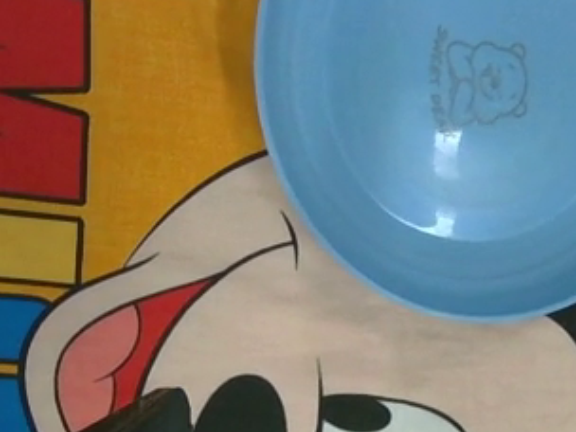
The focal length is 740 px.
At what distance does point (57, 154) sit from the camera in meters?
0.289

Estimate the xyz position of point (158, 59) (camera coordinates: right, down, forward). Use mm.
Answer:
(-47, -57, 291)

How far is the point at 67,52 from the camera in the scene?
0.287m

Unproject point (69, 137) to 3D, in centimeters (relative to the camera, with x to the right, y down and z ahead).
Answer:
(-7.9, -2.8, 28.9)

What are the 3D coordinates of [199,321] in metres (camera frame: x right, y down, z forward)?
(-0.035, 0.043, 0.304)

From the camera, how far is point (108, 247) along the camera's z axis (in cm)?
29.6

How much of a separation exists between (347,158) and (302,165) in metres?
0.022

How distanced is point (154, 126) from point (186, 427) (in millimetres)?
165

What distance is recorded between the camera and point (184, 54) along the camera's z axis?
0.292 meters

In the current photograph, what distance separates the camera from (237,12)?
0.965ft

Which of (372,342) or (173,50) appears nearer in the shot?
(173,50)

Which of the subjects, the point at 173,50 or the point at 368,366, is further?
the point at 368,366

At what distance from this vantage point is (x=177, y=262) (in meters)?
0.300

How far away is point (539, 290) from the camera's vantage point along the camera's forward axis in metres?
0.307

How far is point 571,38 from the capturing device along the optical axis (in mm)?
313

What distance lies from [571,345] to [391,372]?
9.0 centimetres

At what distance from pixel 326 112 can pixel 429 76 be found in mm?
46

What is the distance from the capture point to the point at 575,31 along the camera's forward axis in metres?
0.313

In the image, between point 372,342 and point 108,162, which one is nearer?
point 108,162

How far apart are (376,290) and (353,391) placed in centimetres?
5.3

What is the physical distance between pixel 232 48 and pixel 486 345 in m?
0.165
